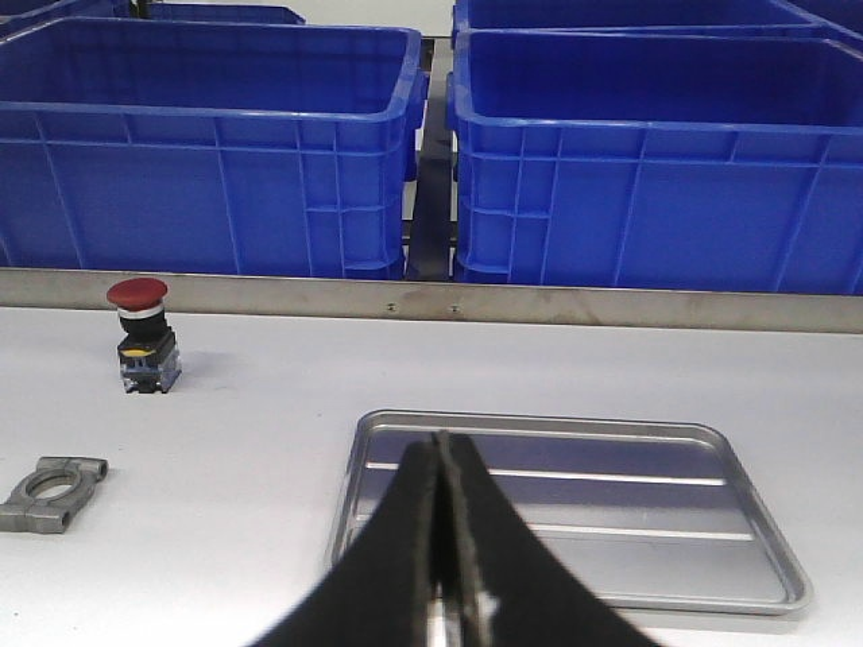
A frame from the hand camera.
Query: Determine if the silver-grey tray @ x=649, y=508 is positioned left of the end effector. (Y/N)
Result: N
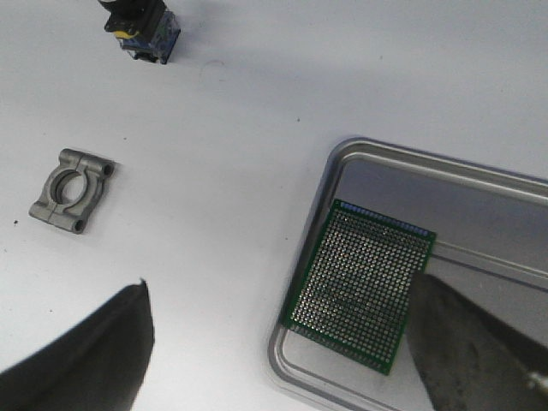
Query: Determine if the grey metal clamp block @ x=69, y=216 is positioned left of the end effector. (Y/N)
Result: Y
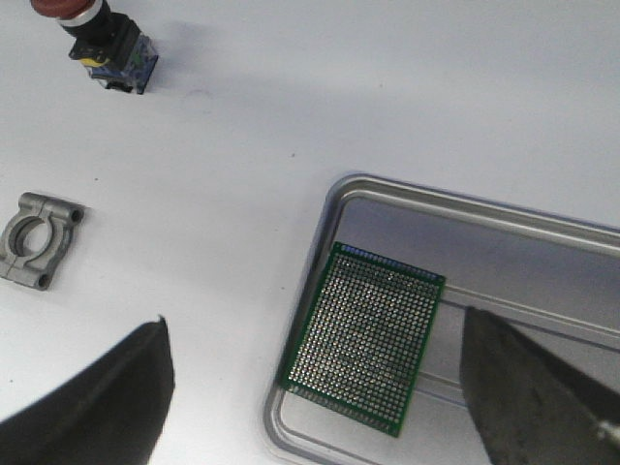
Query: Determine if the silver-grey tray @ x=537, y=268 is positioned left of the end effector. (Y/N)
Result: N
